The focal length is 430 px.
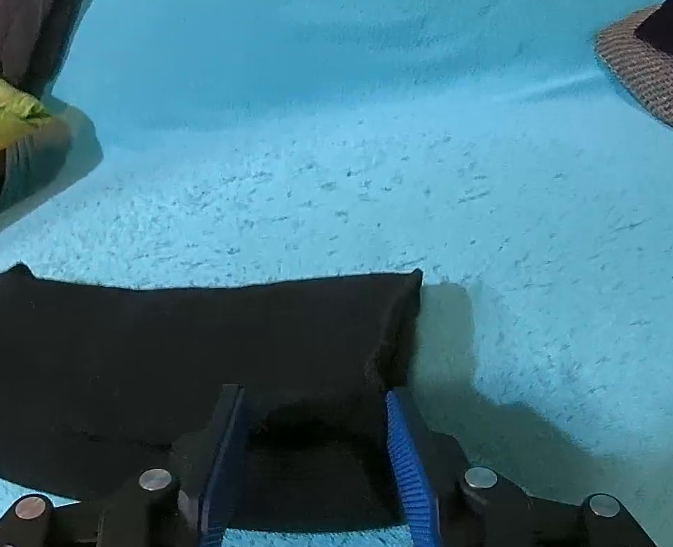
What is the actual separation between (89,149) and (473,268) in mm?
751

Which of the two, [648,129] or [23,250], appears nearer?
[648,129]

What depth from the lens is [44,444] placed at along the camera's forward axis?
16.0 centimetres

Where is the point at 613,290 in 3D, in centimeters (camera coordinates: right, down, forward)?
(14.1, 0.8, 18.7)

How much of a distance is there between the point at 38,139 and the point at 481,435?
0.933m

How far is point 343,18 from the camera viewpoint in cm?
50.1

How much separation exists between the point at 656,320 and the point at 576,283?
48 millimetres

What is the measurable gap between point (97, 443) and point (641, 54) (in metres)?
0.567

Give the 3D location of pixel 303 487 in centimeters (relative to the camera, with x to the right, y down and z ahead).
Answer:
(-1.1, 7.4, 13.6)

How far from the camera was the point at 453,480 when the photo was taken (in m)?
0.078

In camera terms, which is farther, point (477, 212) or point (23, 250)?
point (23, 250)

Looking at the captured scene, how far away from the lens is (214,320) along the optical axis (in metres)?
0.200

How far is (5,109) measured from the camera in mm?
557

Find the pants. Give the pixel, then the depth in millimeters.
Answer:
(134, 358), 193 millimeters

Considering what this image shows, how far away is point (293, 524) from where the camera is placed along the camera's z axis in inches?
5.21

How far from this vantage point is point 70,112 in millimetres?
670

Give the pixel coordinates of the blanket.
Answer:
[442,119]

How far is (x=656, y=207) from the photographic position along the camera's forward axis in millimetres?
228

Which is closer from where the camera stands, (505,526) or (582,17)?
(505,526)
